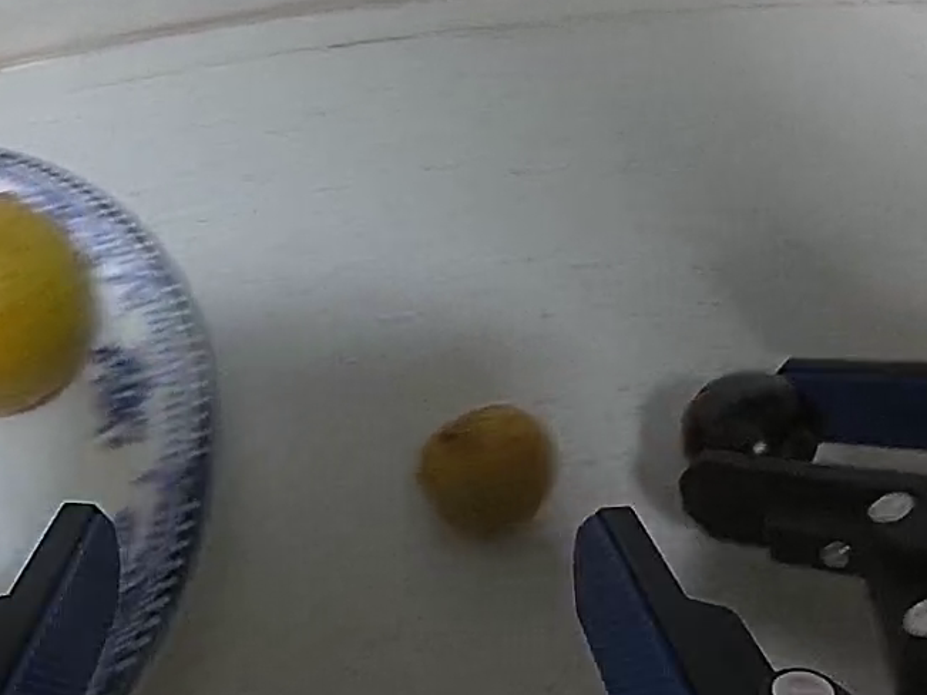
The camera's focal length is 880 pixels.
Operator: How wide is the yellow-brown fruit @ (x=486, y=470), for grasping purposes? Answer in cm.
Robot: 2.8 cm
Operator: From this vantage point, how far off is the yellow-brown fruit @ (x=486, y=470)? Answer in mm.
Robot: 165 mm
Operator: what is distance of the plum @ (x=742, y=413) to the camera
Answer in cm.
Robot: 15.7 cm
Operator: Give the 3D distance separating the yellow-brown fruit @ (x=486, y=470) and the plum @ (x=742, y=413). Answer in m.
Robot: 0.052 m
